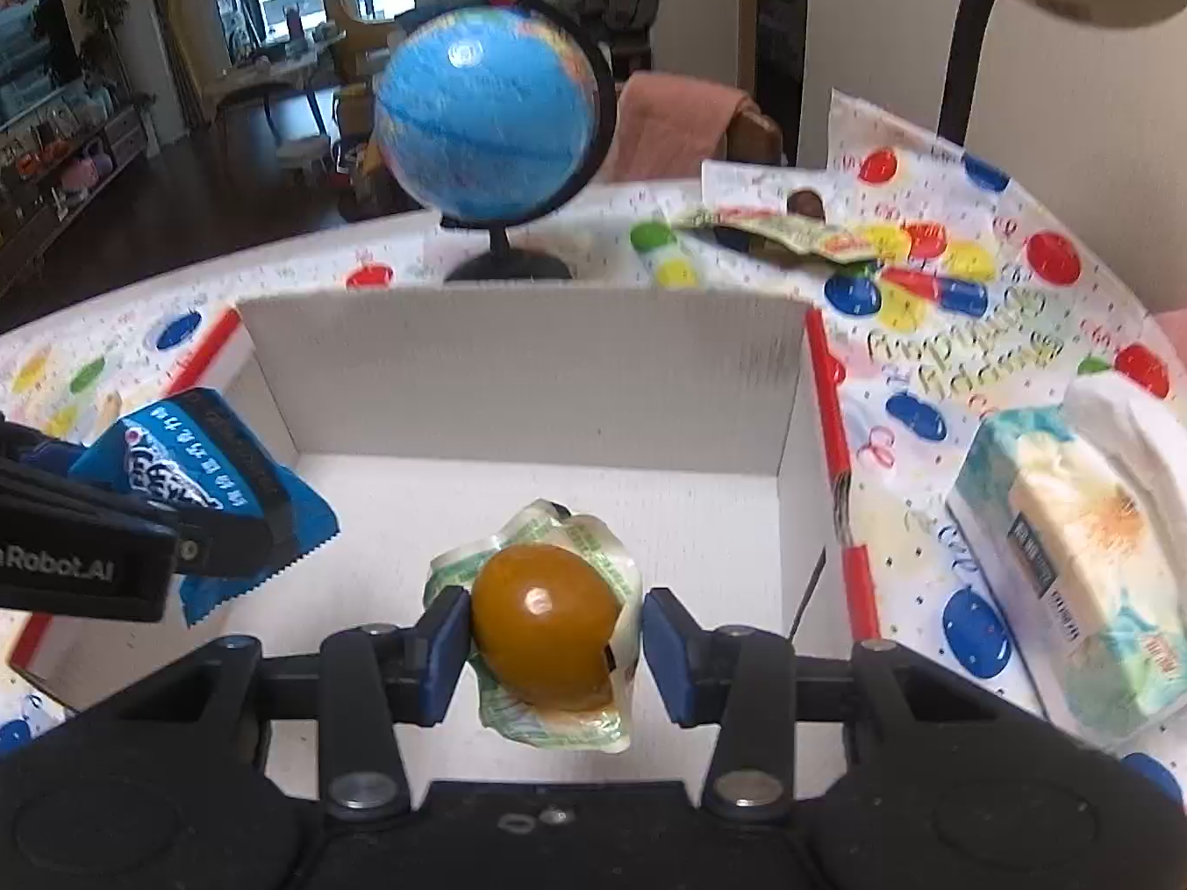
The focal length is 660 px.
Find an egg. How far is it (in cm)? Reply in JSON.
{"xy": [540, 605], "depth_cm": 13.5}
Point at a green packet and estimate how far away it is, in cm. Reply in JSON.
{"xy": [604, 728], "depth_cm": 13.9}
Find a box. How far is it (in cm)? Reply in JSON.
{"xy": [662, 415], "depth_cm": 31.3}
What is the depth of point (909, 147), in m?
0.451
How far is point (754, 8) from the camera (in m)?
1.675
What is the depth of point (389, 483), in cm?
34.9
